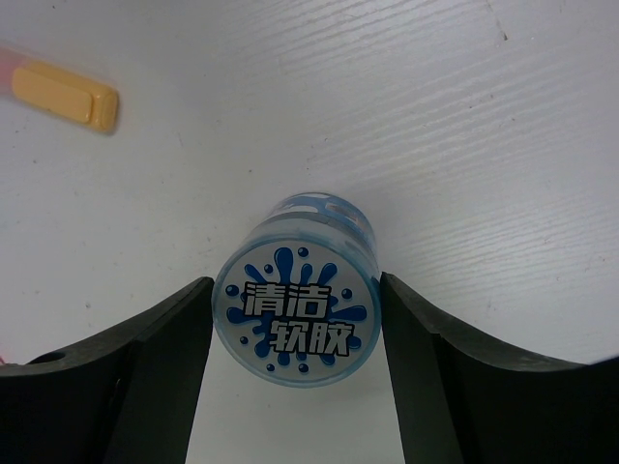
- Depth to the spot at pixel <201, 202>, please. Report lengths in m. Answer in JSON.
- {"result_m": 0.21}
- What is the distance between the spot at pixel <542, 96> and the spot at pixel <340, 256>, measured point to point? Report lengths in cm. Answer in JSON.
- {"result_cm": 13}
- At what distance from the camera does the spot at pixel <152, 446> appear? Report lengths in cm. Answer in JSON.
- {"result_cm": 9}
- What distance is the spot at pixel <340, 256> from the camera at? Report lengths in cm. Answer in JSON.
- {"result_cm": 13}
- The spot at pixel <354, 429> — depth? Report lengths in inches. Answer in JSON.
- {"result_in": 10}
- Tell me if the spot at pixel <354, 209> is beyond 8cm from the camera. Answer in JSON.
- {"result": true}
